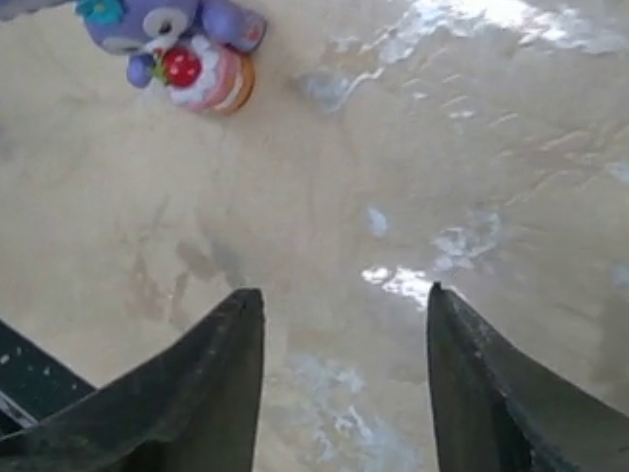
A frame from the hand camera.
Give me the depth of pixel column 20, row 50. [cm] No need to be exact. The depth is 32 centimeters.
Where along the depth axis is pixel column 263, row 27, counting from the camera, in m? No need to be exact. Roughly 0.26 meters.
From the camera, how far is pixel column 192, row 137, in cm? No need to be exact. Pixel column 192, row 137 sits about 28 centimeters away.
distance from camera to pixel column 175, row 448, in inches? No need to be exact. Close to 3 inches.
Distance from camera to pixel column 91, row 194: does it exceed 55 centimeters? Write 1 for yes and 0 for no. 0
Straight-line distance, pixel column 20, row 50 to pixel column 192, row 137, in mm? Close to 101 millimeters.
